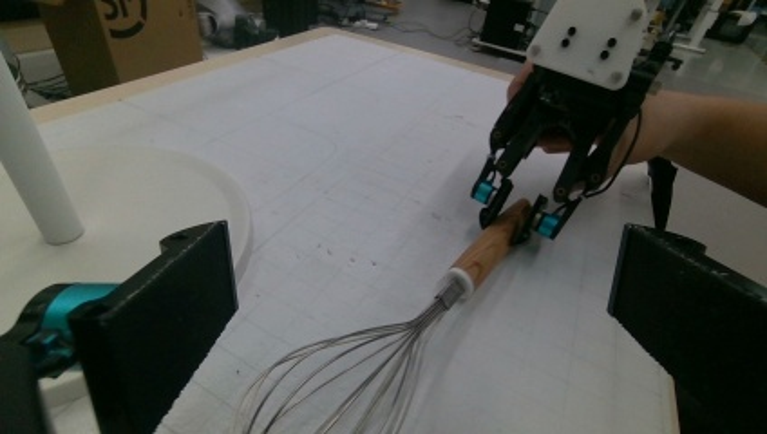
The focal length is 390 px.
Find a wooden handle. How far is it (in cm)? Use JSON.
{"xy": [489, 248], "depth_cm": 25.4}
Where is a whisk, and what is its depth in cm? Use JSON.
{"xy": [339, 384], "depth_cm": 19.1}
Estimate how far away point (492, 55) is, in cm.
346.1
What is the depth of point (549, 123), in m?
0.277
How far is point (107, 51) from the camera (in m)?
1.483
